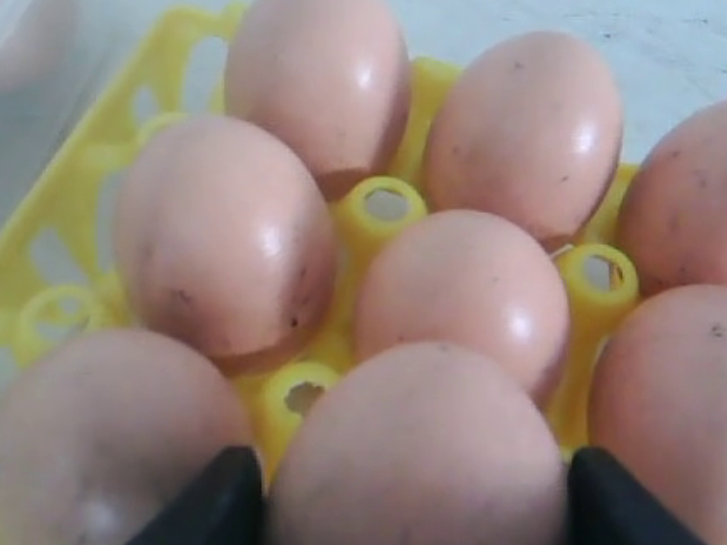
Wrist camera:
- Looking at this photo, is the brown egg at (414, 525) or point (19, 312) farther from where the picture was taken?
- Point (19, 312) is further.
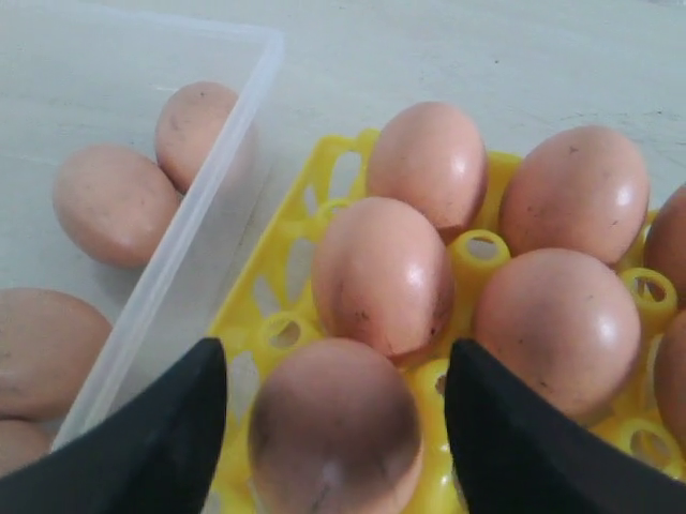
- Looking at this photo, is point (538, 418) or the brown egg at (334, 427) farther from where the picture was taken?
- The brown egg at (334, 427) is further.
